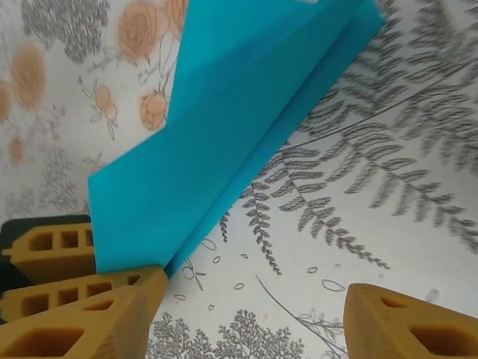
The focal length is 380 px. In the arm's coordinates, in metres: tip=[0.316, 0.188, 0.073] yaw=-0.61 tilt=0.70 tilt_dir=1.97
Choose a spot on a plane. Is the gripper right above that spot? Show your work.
Plane: at (235, 127)
Spot straight below the gripper: (337, 244)
Gap right in the picture ≈ -0.028 m
Gap up in the picture ≈ 0.043 m
Picture right, in the arm's axes = (cos(yaw), sin(yaw)) = (cos(-0.61), sin(-0.61)) = (0.820, -0.573)
Picture up, in the arm's axes = (-sin(yaw), cos(yaw)) = (0.573, 0.820)
Move = gap right · picture right + gap up · picture up = -0.028 · (0.820, -0.573) + 0.043 · (0.573, 0.820) = (0.002, 0.051) m
New position = tip + move = (0.316, 0.188) + (0.002, 0.051) = (0.318, 0.239) m
Distance to move = √(0.002² + 0.051²) = 0.051 m
Lined up (within 0.02 m)? 0.051 ≥ 0.02, so no
